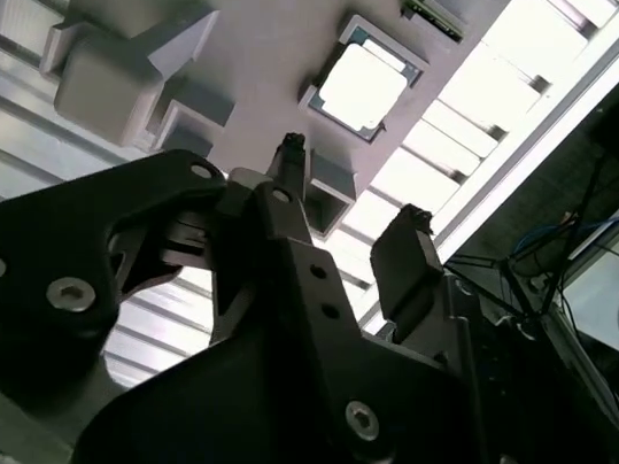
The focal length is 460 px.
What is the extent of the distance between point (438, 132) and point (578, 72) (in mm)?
94

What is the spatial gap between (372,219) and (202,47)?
0.172 m

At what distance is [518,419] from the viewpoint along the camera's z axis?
7.9 centimetres

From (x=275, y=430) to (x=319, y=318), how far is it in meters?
0.019

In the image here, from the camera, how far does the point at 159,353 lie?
17.16 inches

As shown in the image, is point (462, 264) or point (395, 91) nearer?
point (395, 91)

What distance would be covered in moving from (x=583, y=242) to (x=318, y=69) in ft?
3.424

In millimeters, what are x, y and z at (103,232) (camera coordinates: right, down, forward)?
(-36, 0, 80)

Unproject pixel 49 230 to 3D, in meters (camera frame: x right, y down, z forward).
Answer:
(-0.042, 0.000, 0.074)

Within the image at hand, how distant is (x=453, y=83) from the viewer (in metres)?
0.294

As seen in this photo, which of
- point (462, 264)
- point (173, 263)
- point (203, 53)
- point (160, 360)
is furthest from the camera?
point (462, 264)

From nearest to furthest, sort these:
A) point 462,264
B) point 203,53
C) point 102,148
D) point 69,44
point 69,44 < point 203,53 < point 102,148 < point 462,264

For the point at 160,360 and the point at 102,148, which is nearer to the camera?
the point at 102,148

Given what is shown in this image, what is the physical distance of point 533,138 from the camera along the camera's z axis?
0.314 m

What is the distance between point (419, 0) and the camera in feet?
0.852

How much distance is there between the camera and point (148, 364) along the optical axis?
0.445 m

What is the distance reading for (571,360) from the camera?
1087 mm

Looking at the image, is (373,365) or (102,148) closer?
(373,365)

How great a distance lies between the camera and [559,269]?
43.59 inches

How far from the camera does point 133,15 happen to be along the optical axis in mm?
268

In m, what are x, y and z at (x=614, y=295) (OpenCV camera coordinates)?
(0.887, 0.185, 1.305)

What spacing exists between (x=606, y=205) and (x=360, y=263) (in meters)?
1.152
